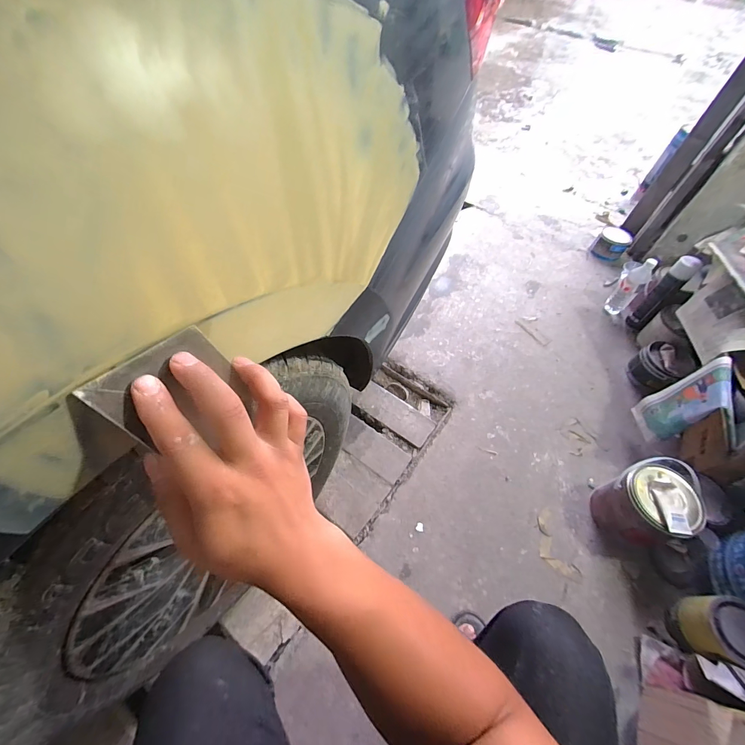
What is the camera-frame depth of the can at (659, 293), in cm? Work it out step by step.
Opposite edges: (696, 256), (628, 328)
True size across the view: about 33.9 cm
Size in pixels = sqrt((696 - 628)^2 + (328 - 256)^2) = 99 px
Focal length: about 340 px
Depth = focal length * true size / size in pixels = 340 * 33.9 / 99 = 116.4 cm
